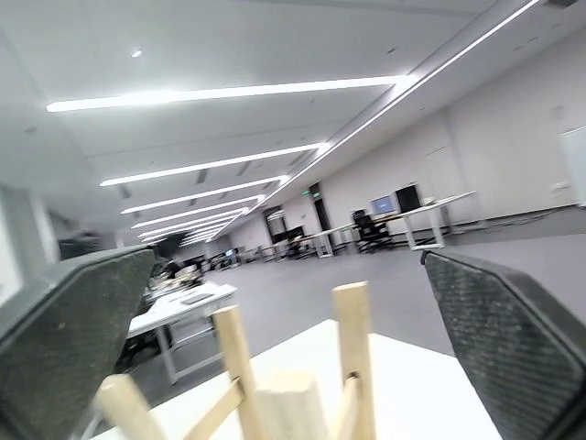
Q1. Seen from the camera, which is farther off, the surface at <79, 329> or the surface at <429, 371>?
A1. the surface at <429, 371>

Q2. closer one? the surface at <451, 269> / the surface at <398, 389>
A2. the surface at <451, 269>

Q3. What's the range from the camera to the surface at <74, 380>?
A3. 58 mm

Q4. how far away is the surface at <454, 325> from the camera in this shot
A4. 81 mm

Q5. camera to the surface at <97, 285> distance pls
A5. 67 mm

